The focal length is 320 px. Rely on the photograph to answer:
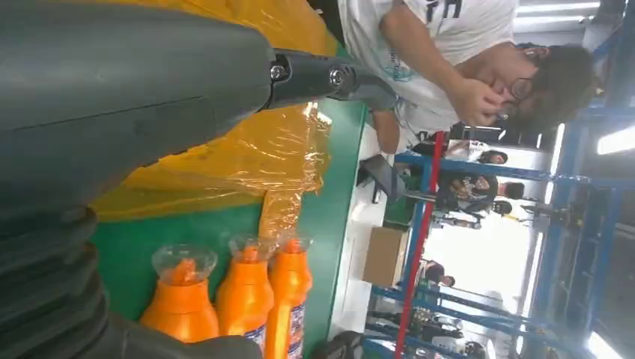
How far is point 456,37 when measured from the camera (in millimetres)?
786

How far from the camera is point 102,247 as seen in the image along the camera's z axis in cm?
28.2

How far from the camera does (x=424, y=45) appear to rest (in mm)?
746

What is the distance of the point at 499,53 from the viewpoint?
0.80 m
